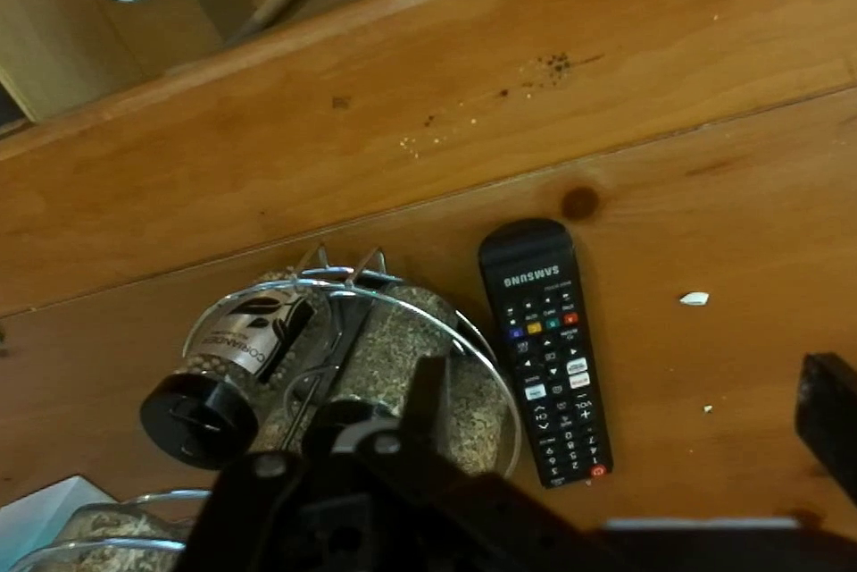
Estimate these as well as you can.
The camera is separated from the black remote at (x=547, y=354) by 32.4 cm.
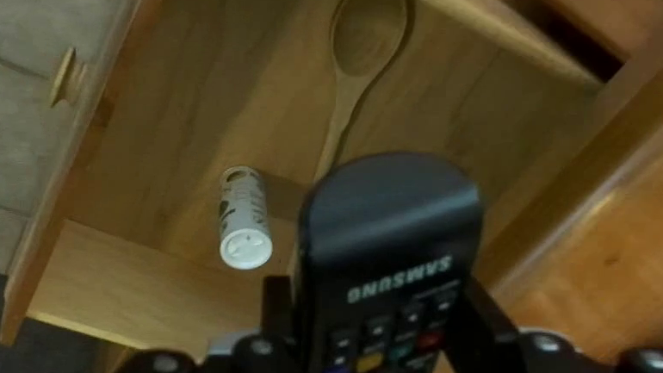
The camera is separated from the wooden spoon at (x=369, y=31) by 48.1 cm.
